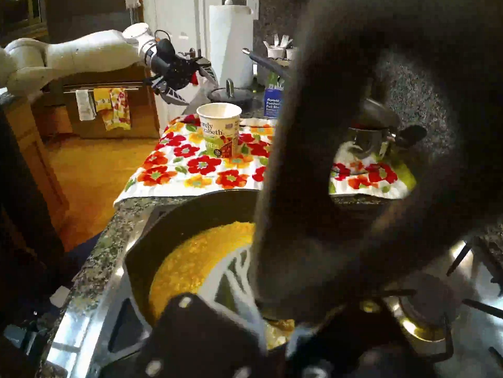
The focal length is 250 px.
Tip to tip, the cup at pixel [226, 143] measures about 4.6in.
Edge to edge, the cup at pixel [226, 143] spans 2.8in.
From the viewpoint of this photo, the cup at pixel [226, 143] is 20.3in away.
